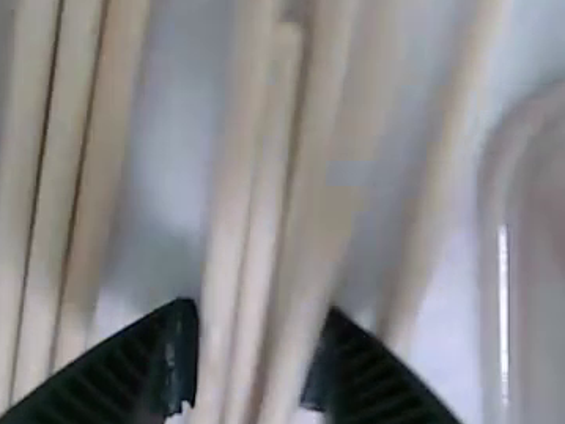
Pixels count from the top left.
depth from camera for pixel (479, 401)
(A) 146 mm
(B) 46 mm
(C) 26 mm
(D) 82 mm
A
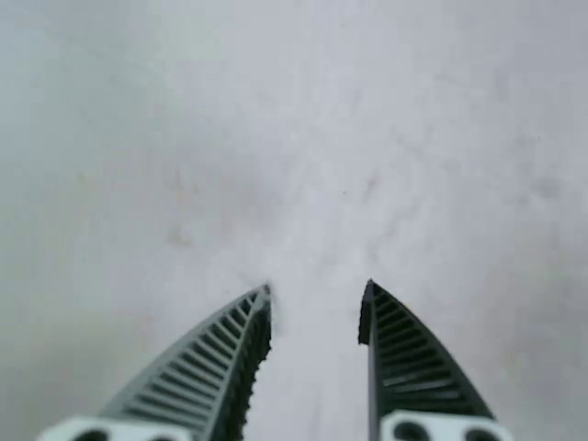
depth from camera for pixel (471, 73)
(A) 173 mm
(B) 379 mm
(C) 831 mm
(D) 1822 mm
A
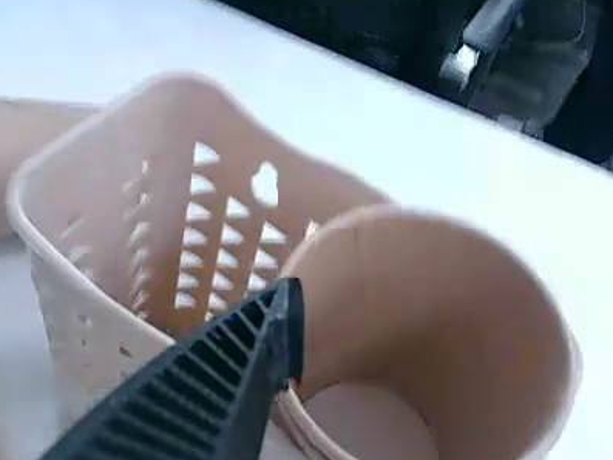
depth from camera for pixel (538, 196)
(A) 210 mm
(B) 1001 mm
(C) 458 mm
C
